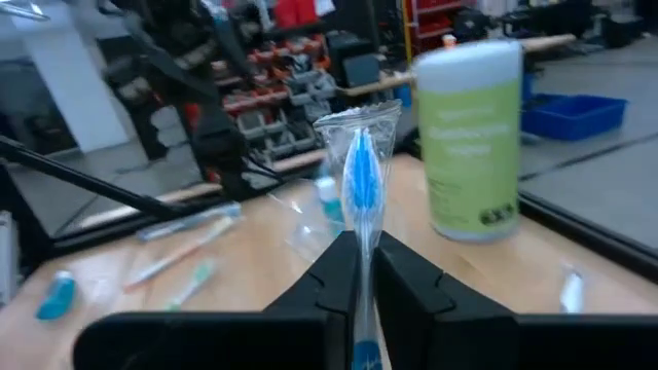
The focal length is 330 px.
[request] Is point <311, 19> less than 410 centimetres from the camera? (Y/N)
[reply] Y.
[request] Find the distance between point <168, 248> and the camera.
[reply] 54.7 centimetres.
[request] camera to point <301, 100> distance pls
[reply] 217.2 centimetres.
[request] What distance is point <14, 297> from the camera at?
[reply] 50.6 centimetres.
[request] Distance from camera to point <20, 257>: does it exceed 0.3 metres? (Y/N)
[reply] Y.
